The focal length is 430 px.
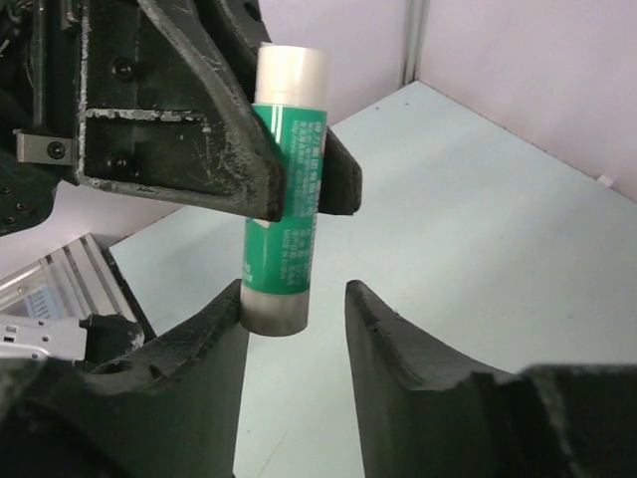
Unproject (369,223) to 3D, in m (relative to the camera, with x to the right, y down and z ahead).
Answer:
(0.080, -0.024, 0.680)

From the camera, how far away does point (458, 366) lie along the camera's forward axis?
7.7 cm

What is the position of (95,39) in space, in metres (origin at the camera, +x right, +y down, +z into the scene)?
(-0.067, -0.059, 0.124)

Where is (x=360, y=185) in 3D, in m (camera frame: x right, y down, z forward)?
(0.011, -0.014, 0.116)

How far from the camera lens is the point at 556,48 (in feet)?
2.23

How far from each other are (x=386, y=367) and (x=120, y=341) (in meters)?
0.42

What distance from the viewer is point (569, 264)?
2.041 feet

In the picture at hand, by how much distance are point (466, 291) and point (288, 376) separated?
270 millimetres

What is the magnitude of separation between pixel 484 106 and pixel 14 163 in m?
0.82

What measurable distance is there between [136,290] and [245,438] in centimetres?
27.7

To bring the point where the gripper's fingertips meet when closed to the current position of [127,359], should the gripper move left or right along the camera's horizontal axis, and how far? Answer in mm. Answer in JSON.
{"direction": "left", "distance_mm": 29}

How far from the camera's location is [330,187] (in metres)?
0.12

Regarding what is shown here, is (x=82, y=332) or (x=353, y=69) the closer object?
(x=82, y=332)

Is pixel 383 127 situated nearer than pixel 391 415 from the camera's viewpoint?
No

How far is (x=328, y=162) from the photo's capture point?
0.11 m

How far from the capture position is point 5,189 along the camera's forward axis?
0.22m

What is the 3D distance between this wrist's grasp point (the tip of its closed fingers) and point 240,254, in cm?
51.9

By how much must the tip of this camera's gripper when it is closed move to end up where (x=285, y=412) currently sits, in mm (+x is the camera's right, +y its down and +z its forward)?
(-32, 188, 355)

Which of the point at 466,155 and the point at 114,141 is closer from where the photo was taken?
the point at 114,141

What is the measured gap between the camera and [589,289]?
596mm

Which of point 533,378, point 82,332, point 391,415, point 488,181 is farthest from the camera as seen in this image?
point 488,181

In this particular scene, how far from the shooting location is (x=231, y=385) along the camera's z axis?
106 millimetres

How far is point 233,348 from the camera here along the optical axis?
0.11 m

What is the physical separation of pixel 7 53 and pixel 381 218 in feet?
1.83

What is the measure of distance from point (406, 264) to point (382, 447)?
557 mm

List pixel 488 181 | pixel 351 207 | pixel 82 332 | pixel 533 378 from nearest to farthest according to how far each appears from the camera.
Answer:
pixel 533 378 < pixel 351 207 < pixel 82 332 < pixel 488 181

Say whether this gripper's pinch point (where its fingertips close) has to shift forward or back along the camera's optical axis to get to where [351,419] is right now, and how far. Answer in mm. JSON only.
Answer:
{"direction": "forward", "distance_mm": 348}
